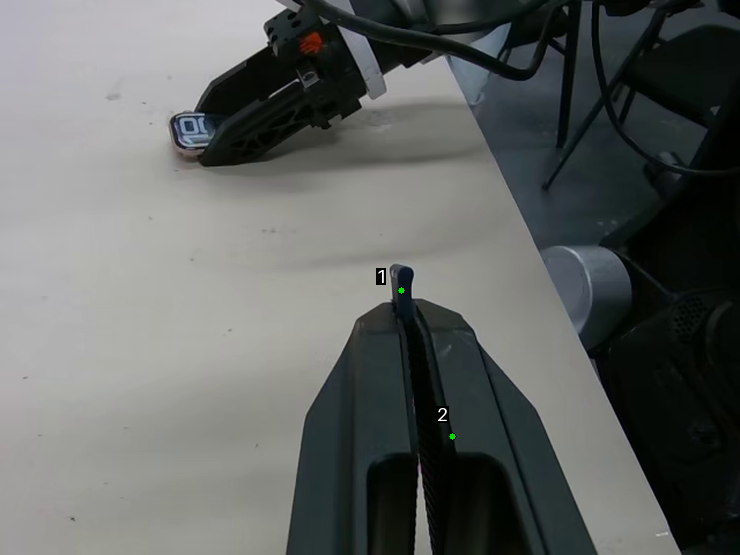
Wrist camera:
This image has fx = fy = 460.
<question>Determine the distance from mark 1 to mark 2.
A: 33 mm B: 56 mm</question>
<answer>A</answer>
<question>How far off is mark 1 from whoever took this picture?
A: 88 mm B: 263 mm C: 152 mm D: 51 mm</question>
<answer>A</answer>
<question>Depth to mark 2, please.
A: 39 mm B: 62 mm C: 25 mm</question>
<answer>B</answer>
